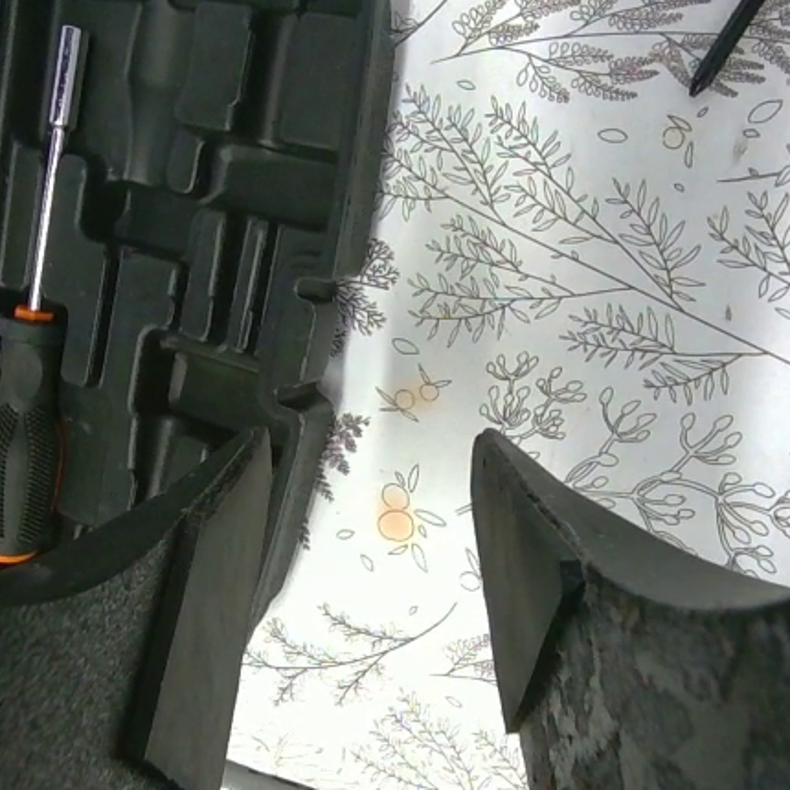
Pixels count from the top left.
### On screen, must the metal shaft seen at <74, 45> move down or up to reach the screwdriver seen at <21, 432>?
down

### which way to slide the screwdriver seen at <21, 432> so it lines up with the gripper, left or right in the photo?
right

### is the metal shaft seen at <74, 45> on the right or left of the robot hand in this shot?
left

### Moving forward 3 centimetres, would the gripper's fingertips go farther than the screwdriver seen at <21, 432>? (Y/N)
N

